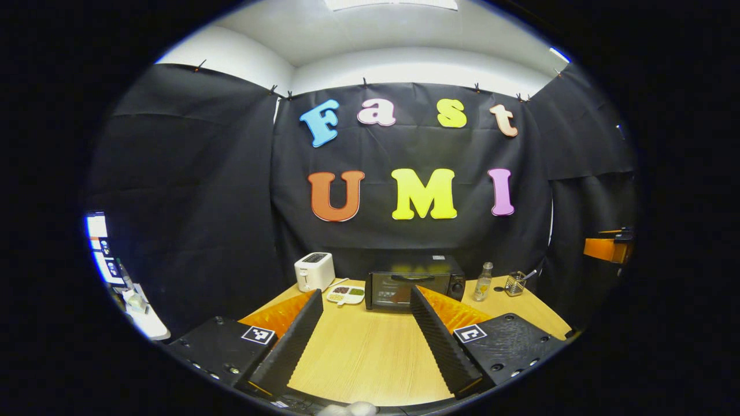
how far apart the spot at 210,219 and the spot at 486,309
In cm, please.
123.2

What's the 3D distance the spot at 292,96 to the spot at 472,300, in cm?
166.0

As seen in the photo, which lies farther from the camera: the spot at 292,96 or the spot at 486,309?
spot at 292,96

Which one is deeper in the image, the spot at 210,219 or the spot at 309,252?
spot at 309,252

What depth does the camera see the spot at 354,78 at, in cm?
95.6

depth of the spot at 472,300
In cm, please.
56.7

